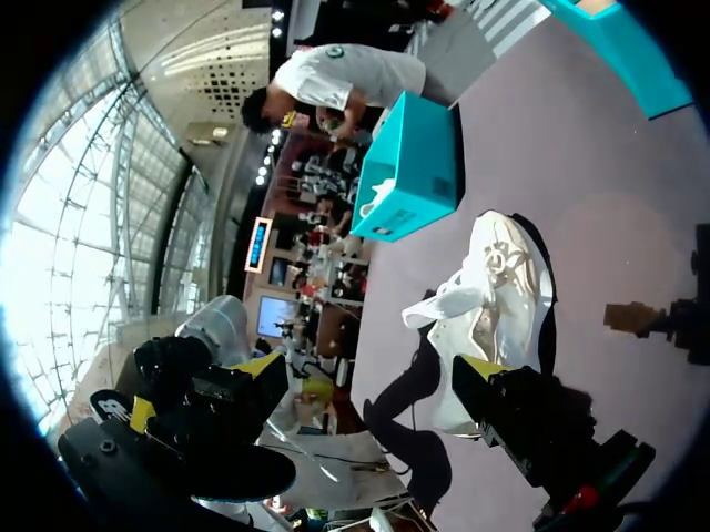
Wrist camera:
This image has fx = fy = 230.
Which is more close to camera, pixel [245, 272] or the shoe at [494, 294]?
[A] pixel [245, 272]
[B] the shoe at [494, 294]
B
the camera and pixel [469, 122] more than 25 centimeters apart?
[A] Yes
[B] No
A
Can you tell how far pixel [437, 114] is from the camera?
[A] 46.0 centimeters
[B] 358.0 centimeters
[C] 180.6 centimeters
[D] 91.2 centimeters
A
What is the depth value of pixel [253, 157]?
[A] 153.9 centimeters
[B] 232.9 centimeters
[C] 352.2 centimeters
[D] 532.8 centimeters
D
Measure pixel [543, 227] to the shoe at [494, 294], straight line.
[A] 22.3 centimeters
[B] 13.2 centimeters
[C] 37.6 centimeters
B
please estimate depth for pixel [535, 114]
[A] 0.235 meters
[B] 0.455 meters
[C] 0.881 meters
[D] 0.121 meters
A
